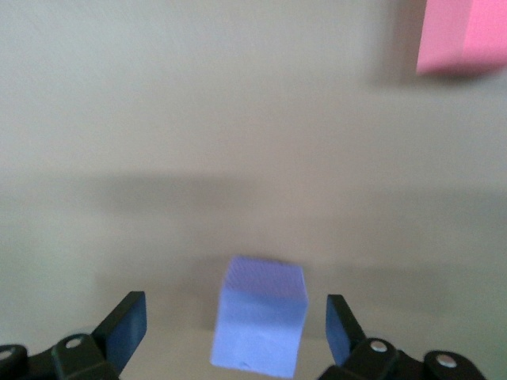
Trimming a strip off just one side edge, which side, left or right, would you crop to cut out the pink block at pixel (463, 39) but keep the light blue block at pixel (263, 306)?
right
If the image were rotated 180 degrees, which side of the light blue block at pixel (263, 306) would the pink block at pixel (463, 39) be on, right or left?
left
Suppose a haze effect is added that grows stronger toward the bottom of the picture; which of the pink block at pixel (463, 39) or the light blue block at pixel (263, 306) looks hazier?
the light blue block
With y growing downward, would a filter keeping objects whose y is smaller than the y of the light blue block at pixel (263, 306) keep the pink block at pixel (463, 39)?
yes
